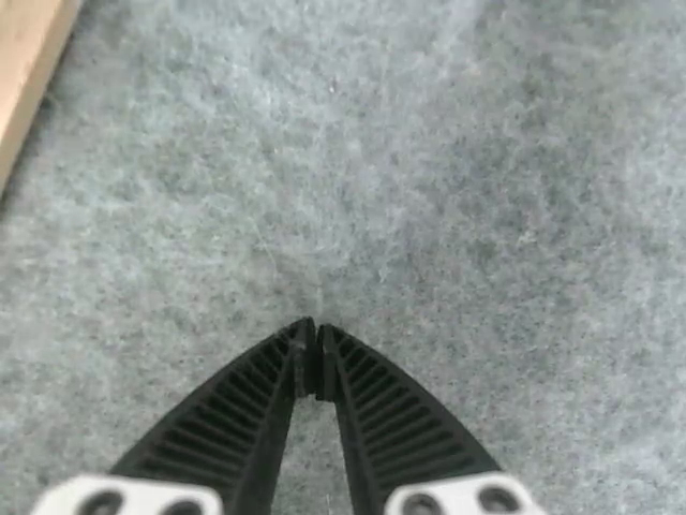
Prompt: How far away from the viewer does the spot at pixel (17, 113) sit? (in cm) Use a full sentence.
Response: The spot at pixel (17, 113) sits 10.0 centimetres from the camera.

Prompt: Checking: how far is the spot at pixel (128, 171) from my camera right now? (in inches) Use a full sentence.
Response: Looking through the camera, the spot at pixel (128, 171) is about 4.4 inches away.

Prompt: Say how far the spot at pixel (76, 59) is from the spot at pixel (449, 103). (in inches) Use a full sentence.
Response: The estimated distance from the spot at pixel (449, 103) to the spot at pixel (76, 59) is 3.3 inches.

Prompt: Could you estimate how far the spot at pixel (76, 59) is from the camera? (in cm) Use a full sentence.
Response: The spot at pixel (76, 59) lies at roughly 10.7 centimetres from the camera.

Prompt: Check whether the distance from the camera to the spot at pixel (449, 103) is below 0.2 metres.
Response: yes

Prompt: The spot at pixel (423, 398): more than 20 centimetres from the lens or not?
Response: no

